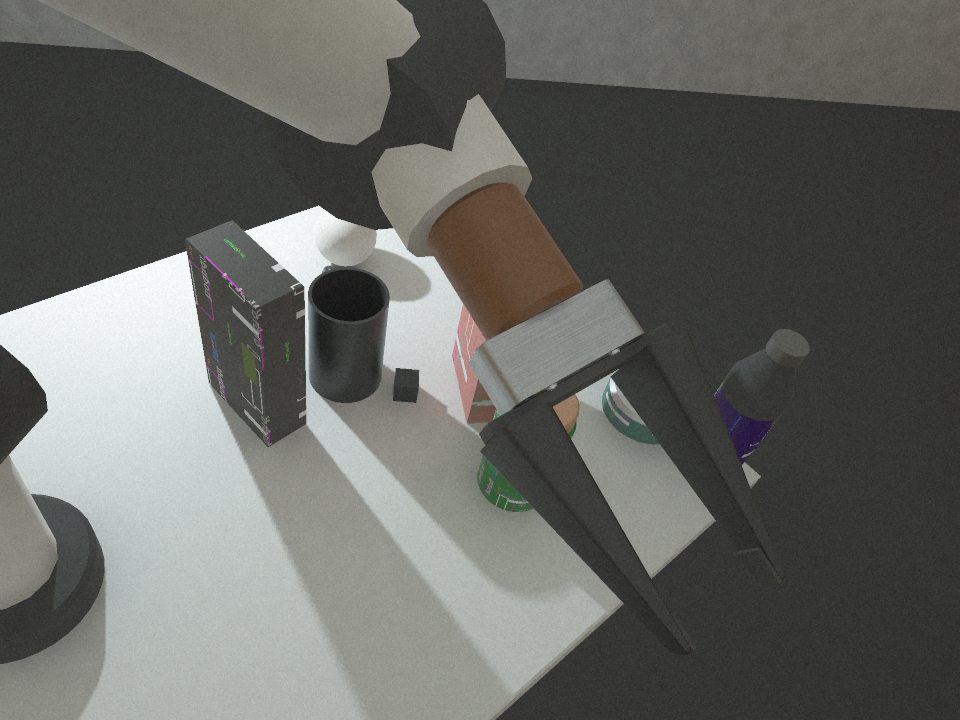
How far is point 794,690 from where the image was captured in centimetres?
147.5

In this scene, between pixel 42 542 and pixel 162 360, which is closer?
pixel 42 542

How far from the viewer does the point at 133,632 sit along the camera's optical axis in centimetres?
52.4

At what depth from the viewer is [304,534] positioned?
1.950ft

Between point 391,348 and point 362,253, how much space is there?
0.371 feet

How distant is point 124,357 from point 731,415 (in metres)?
0.548

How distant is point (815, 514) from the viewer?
1.771 meters

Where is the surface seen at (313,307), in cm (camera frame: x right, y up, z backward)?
(-13.9, 4.4, -61.3)

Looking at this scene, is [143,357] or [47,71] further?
[47,71]

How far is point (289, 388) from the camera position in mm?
607

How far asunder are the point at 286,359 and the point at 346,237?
0.222 metres

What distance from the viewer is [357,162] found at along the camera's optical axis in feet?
1.076

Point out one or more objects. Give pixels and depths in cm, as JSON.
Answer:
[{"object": "bottle", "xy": [760, 390], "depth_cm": 60.4}, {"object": "cube", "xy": [406, 385], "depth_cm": 68.4}]

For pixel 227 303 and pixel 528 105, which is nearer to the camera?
pixel 227 303

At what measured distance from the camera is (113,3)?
0.208 m

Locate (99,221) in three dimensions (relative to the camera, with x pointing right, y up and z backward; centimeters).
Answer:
(-104.4, 38.0, -201.9)

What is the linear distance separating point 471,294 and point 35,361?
0.523 metres

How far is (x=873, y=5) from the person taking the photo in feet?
9.734
